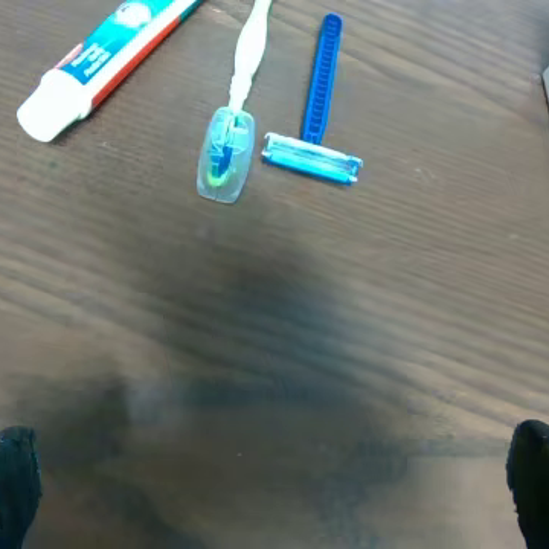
**Because of the teal toothpaste tube, which side of the frame is the risky lane, left or right?
[a] right
[b] left**
[b] left

**Which side of the frame, right or left, holds the teal toothpaste tube?
[a] left
[b] right**
[a] left

